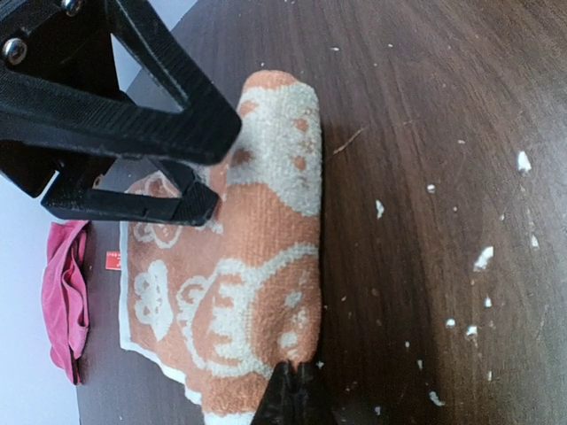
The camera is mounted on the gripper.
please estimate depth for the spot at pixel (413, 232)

0.094 m

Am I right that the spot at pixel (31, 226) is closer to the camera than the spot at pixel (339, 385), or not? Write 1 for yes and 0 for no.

0

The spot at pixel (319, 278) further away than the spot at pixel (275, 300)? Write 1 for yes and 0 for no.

1

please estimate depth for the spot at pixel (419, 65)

0.103 m

